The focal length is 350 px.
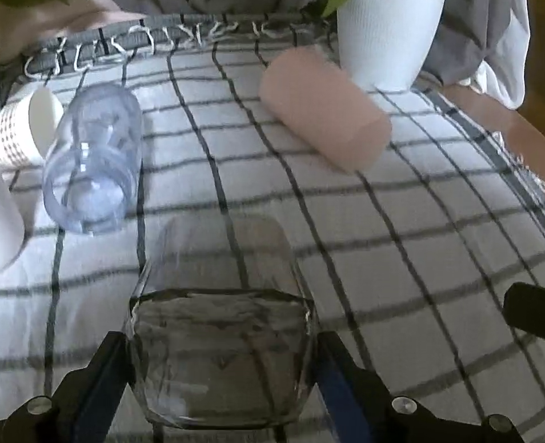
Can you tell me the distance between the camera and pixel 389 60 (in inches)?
15.22

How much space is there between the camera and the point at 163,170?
0.881ft

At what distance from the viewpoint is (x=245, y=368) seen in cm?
9.8

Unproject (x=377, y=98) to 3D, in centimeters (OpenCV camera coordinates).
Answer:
(13.0, -14.7, 39.2)

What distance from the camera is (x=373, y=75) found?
16.18 inches

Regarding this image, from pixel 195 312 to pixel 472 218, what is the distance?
0.836 ft

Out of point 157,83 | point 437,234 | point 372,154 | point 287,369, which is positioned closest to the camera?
point 287,369

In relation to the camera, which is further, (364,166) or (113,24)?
(113,24)

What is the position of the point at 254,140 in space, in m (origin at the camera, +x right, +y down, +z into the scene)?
(-0.015, -0.072, 0.306)

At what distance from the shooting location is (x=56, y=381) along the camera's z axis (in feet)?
0.483

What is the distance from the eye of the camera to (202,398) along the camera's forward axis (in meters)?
0.094

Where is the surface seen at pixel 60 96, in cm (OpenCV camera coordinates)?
(-25.7, -16.3, 36.1)

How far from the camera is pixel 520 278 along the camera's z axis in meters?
0.225

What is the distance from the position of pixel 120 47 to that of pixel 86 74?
6.1 centimetres

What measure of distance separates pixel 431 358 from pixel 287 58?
0.834ft

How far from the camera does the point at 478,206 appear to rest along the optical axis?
27.6 cm

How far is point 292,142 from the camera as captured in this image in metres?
0.308

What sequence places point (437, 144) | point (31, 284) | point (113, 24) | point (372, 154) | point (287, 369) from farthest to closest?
point (113, 24) > point (437, 144) > point (372, 154) > point (31, 284) > point (287, 369)

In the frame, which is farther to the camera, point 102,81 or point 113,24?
point 113,24

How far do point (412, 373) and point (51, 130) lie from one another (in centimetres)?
32.6

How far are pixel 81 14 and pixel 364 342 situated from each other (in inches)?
21.87

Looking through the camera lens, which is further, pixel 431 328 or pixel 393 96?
pixel 393 96

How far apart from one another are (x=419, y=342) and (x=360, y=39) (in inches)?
13.95
